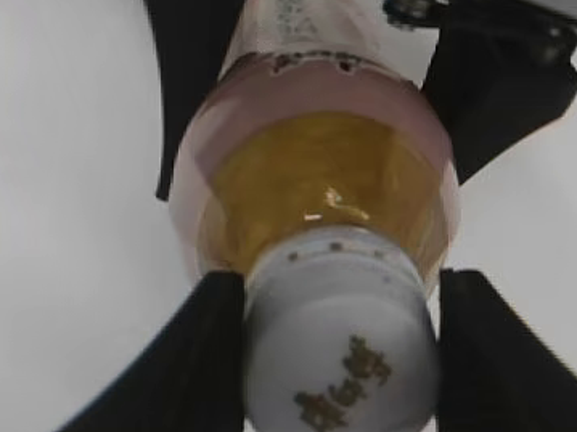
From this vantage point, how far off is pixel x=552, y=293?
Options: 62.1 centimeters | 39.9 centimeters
39.9 centimeters

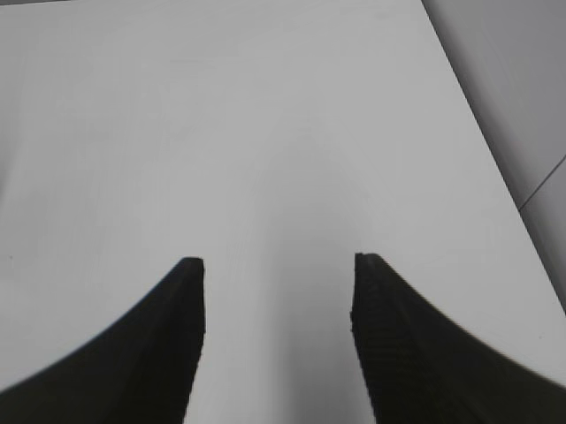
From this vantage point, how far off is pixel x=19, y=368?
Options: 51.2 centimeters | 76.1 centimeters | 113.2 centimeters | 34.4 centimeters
34.4 centimeters

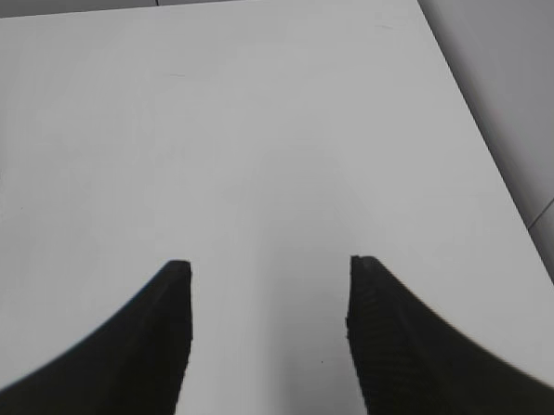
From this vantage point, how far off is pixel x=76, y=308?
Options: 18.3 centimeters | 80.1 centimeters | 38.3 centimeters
38.3 centimeters

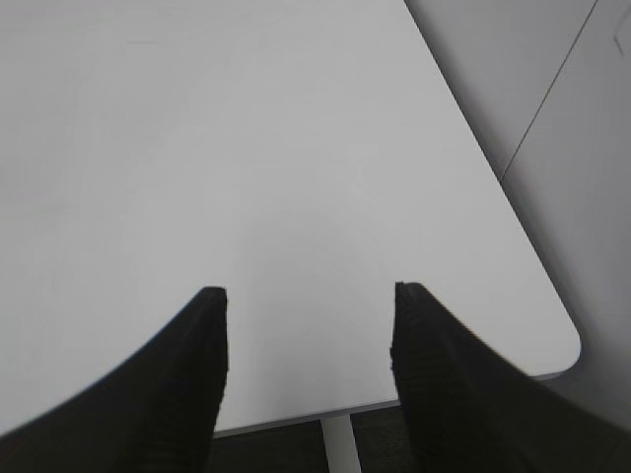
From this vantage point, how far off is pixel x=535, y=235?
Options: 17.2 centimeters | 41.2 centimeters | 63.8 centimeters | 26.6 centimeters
41.2 centimeters

